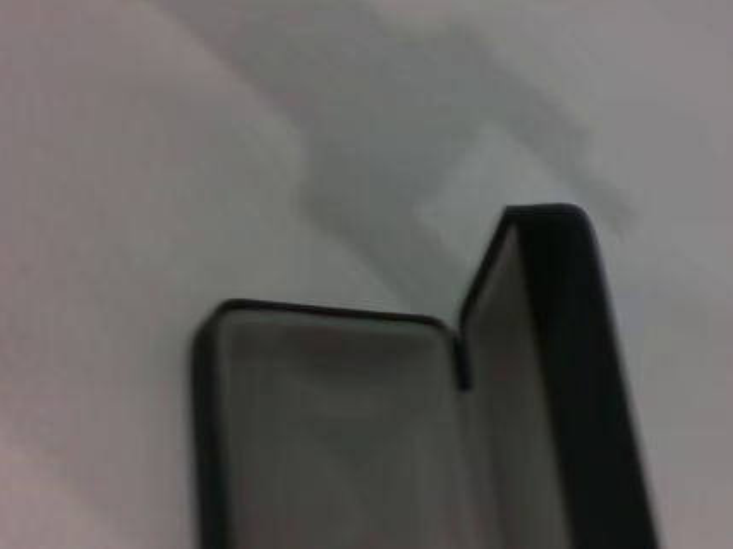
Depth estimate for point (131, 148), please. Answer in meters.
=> about 0.258 meters
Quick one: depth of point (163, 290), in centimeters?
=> about 24.6 centimeters
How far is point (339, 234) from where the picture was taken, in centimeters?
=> about 27.8 centimeters
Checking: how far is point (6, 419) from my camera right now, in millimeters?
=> about 216 millimeters
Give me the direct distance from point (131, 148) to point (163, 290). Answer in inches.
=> about 1.5 inches
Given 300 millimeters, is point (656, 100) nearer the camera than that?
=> no
